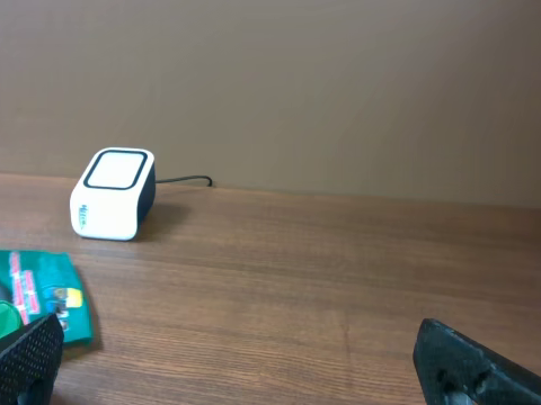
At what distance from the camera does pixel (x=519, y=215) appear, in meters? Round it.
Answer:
0.61
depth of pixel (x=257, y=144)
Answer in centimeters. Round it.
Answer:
60
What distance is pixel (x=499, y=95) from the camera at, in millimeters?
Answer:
556
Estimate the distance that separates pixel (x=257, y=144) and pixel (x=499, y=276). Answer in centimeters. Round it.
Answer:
37
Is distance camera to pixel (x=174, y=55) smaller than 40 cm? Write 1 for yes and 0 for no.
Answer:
0
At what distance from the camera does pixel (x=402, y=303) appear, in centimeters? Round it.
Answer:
40
